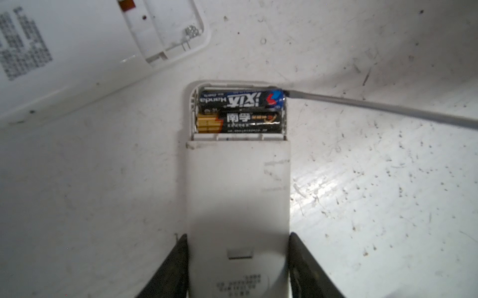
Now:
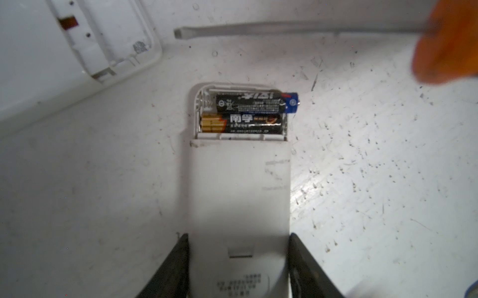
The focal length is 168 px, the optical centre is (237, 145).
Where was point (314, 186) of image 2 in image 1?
[357, 187]
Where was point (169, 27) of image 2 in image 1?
[219, 11]
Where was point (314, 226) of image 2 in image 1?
[354, 228]
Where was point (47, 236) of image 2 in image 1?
[98, 212]
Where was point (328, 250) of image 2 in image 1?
[365, 254]
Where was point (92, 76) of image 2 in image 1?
[146, 59]
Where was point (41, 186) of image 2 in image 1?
[94, 165]
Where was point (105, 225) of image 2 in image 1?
[149, 207]
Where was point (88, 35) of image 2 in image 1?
[144, 17]
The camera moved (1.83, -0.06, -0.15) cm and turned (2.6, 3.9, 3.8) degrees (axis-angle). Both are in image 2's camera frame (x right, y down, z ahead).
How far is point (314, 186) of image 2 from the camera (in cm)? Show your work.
In image 1: (357, 187)
Lens distortion: small
Corrected for the turn = (357, 187) rotated by (-2.6, -3.9, -3.8) degrees = (344, 186)
Parallax in x = 344 - 314 = 30 px
Pixels from centre = 344 - 237 = 107 px
Depth = (focal length × move right - pixels from centre × move ahead) / parallax = (168 × 1.83 - 107 × (-0.15)) / 30 = (307.44 - (-16.05)) / 30 = 323.49 / 30 = 10.8 cm
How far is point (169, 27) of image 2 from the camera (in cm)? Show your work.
In image 1: (219, 11)
Lens distortion: small, but non-square pixels can throw off triangulation
Depth by eye ≈ 9.8 cm
